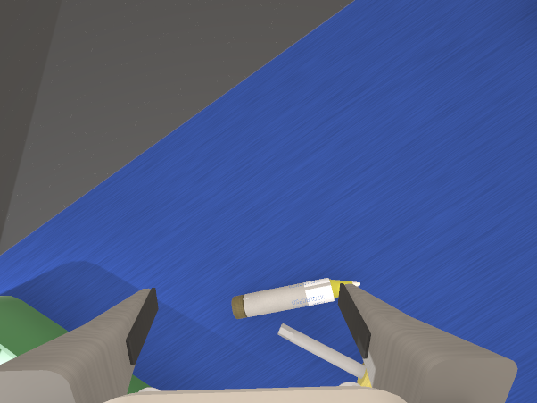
Left or right: which way must the jaws travel to line up with the marker?
A) right B) left
A
How far should the fingers shift up or down, in the wrist frame, to be in line with the marker?
A) up 6.5 centimeters B) down 6.5 centimeters
B
Say how far the tool tip is from the surface at (408,1).
A) 20.1 centimeters B) 28.7 centimeters
B
Which of the surface at (287,265) and the surface at (96,247) is closer to the fingertips?
A) the surface at (96,247) B) the surface at (287,265)
B
If I'm looking through this camera, how far away is the marker?
A) 9.1 centimeters B) 13.8 centimeters C) 21.0 centimeters
C
